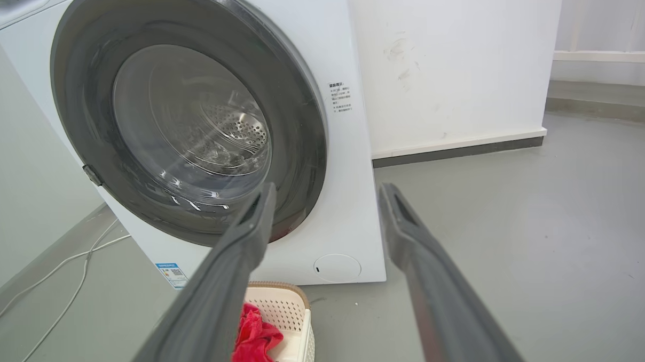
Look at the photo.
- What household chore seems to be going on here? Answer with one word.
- Laundry
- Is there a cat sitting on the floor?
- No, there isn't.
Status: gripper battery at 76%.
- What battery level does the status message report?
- 76%
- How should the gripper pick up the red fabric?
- Pinch a fold and lift gently.
- I want to know how far pixel [237, 31] is from the camera.
- 12.8 in
